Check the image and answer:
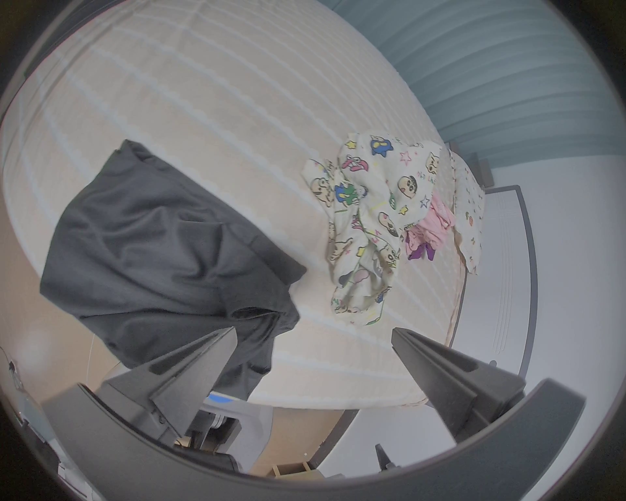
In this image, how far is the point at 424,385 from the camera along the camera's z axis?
5.5 centimetres

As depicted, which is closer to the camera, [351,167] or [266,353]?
[266,353]

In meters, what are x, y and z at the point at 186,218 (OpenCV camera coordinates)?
(-0.134, -0.034, 0.153)

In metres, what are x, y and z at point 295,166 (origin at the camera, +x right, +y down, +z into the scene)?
(-0.025, -0.133, 0.250)

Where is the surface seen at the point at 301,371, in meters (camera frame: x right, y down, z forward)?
(-0.017, 0.199, 0.244)

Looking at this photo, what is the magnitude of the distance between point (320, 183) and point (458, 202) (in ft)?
2.737

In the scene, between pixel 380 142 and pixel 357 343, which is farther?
pixel 357 343

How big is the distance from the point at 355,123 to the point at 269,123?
0.729 feet

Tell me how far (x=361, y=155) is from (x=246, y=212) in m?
0.222

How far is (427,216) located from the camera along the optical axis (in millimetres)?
331

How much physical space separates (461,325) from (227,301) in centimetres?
111.9

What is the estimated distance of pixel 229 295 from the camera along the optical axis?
0.591ft

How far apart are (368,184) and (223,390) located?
37.4 centimetres

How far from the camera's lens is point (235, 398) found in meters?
0.189

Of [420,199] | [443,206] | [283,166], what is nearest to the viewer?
[283,166]

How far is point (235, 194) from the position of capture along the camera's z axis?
20.2 centimetres

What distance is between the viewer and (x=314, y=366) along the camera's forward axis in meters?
0.257

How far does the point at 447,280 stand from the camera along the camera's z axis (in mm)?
615

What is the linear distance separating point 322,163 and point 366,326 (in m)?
0.329

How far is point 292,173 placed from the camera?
0.247 m

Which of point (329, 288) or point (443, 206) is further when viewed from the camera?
point (443, 206)

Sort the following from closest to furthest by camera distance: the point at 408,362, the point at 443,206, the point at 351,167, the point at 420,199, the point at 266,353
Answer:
the point at 408,362
the point at 266,353
the point at 351,167
the point at 420,199
the point at 443,206

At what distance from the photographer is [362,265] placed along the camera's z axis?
25.4cm
